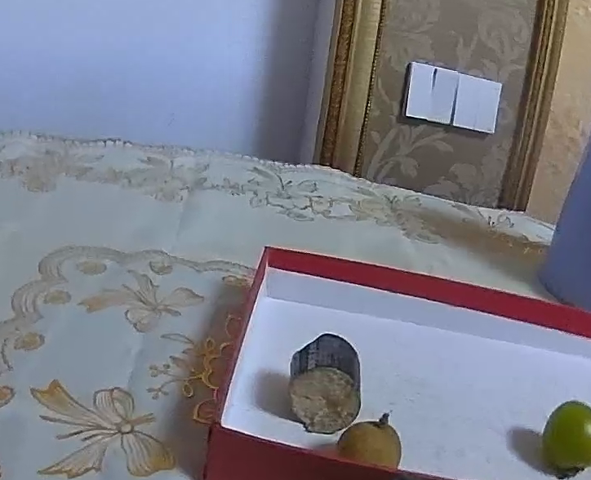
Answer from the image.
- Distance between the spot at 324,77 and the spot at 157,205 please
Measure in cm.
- approximately 49.4 centimetres
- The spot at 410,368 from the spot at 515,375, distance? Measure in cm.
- approximately 7.6 centimetres
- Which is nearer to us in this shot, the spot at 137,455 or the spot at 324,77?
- the spot at 137,455
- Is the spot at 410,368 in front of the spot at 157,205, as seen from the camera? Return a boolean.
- true
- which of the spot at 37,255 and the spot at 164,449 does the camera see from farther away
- the spot at 37,255
